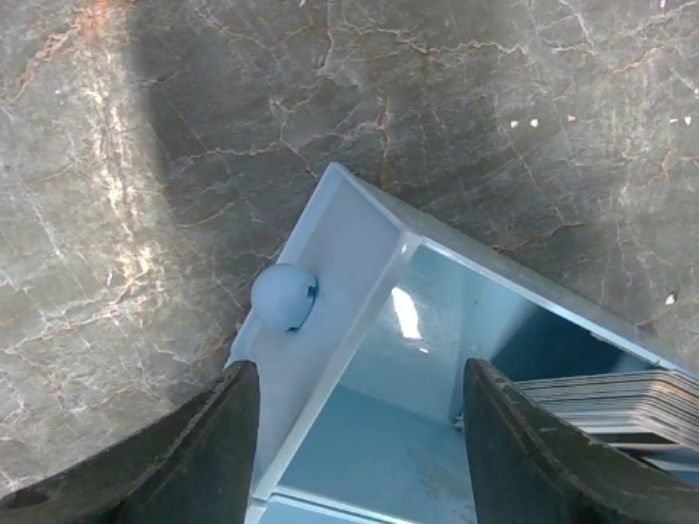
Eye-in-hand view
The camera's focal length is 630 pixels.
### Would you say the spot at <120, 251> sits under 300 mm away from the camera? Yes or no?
Yes.

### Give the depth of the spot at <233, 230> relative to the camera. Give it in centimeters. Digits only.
20.4

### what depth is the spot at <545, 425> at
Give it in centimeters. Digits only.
9.8

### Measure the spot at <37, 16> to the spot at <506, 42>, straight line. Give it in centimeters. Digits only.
13.5

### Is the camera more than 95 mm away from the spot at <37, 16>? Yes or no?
Yes.

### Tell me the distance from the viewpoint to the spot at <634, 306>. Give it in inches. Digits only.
9.9

